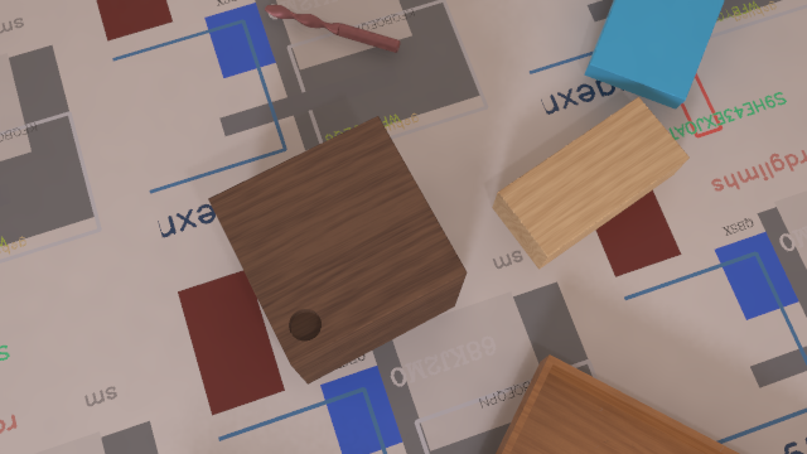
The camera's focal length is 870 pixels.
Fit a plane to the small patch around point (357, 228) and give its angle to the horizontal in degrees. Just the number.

0

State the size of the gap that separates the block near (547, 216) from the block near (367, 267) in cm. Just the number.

4

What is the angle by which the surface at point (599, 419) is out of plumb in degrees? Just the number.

90

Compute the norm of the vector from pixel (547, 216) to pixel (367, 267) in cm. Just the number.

11

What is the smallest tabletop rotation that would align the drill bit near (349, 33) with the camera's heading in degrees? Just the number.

75

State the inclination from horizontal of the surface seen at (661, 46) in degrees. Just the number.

12

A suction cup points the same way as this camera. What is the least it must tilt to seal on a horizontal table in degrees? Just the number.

16

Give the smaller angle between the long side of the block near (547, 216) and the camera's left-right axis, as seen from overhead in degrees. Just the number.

35

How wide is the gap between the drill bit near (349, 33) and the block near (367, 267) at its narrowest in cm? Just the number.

7

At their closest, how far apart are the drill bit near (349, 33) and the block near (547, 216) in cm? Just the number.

10

